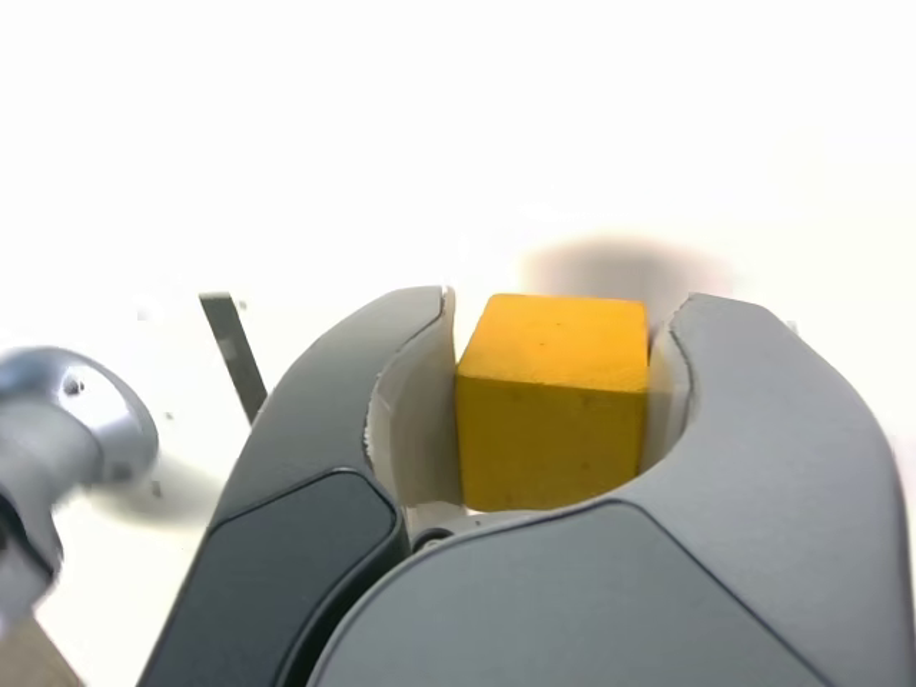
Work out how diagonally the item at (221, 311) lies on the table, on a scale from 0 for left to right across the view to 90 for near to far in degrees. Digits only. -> 80
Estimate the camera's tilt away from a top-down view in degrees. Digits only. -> 30
